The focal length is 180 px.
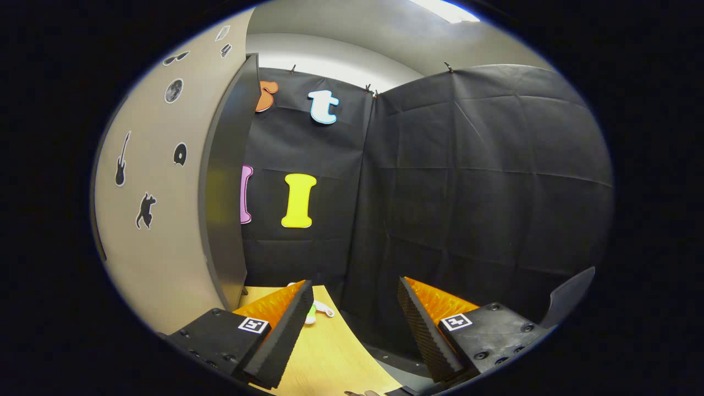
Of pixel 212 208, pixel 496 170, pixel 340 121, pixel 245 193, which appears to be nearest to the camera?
pixel 212 208

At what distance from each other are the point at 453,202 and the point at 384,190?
1.250ft

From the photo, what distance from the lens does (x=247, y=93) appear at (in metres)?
0.38

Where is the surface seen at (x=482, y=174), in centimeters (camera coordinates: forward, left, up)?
(50.9, -47.2, 11.5)

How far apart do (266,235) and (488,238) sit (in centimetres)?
93.8

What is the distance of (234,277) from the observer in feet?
1.34

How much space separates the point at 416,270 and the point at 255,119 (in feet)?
3.73

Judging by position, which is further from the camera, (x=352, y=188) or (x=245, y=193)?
(x=352, y=188)

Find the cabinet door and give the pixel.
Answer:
(159, 193)

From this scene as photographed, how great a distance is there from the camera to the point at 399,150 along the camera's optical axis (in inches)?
32.60

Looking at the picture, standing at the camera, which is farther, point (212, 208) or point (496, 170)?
point (496, 170)

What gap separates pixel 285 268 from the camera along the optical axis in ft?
2.70

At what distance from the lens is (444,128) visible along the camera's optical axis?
0.63 metres

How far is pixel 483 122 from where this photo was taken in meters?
0.48

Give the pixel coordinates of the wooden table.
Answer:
(330, 352)

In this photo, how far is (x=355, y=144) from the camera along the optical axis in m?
1.01

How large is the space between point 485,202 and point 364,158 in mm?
730

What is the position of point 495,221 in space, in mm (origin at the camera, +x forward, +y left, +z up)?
(463, -498, -77)

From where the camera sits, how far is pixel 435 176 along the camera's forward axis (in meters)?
0.67
